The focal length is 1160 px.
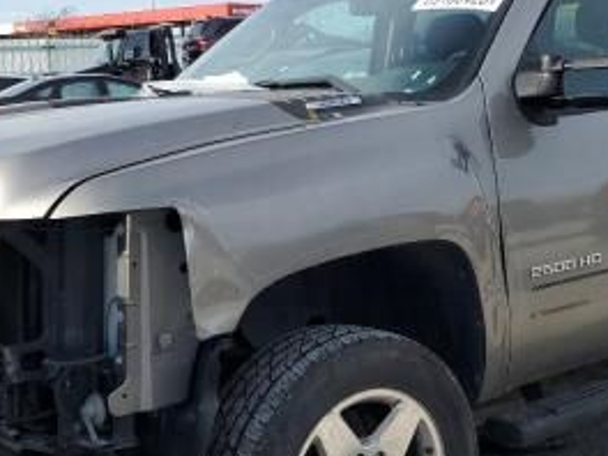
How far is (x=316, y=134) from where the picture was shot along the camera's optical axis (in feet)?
10.1

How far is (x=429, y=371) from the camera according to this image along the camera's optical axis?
10.3ft

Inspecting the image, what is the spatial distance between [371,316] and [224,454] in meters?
0.90

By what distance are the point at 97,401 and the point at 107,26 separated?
1444 inches

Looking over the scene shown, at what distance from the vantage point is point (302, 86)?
3.73 meters

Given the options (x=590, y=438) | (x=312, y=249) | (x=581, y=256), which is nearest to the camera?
(x=312, y=249)

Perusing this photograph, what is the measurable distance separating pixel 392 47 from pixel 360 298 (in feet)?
2.76

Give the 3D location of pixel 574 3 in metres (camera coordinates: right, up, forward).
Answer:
(0.91, 0.76, 3.85)

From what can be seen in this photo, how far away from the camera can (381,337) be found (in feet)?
10.1

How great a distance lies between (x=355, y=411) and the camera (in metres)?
3.19

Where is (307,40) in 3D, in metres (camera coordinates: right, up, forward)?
(0.02, 0.67, 4.18)

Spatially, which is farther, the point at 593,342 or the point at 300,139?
the point at 593,342

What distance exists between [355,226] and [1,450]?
3.45ft

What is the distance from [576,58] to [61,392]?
2.00 metres

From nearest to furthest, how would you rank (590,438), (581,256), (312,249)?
(312,249), (581,256), (590,438)

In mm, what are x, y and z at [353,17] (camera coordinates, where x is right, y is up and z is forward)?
(177, 742, 4096)

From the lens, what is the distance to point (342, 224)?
9.94 ft

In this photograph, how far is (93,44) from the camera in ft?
119

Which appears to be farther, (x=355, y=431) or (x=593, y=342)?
(x=593, y=342)

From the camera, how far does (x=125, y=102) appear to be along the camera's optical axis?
11.7 ft

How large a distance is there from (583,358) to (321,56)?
1366 millimetres

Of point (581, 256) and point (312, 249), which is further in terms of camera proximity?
point (581, 256)

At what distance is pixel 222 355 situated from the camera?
130 inches
